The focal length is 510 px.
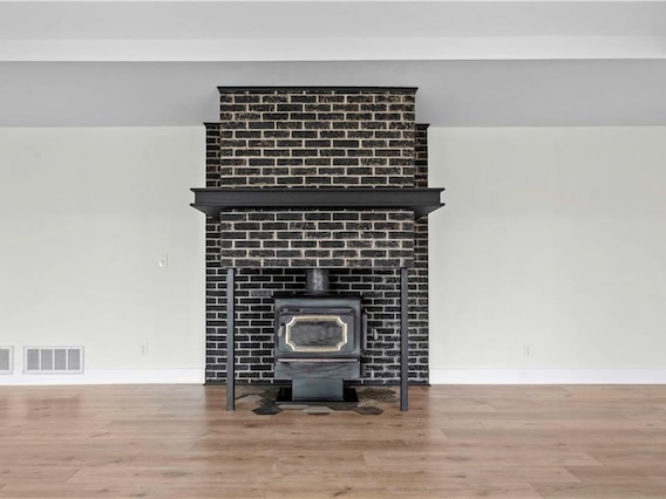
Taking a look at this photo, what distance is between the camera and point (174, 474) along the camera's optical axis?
2.56m

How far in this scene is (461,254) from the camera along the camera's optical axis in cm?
479

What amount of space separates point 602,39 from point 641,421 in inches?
103

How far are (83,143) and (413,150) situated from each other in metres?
3.04

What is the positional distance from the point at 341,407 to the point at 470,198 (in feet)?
7.49

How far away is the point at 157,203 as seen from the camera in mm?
4702

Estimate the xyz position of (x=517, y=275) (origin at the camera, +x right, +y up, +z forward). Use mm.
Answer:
(1710, -244, 4788)

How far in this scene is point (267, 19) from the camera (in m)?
3.23

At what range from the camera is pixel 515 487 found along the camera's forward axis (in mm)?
2473

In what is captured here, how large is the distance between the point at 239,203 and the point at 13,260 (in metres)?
2.55

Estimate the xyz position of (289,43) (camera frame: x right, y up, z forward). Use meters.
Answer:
(-0.29, 1.36, 3.37)

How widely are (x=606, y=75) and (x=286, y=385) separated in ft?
11.5

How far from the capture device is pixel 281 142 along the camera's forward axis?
152 inches

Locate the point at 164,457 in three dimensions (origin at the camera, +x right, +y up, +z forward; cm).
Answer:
(-93, -115, 280)

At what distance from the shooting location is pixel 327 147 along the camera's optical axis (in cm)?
388

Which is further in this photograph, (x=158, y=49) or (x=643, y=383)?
(x=643, y=383)

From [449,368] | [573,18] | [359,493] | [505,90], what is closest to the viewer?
[359,493]

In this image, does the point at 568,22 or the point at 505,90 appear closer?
the point at 568,22

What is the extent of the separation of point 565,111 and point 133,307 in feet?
13.8

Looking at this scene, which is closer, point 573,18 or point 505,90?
point 573,18

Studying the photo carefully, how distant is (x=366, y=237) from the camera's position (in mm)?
3792

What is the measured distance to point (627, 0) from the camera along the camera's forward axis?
319cm

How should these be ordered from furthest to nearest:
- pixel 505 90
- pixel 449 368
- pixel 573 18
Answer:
pixel 449 368 → pixel 505 90 → pixel 573 18
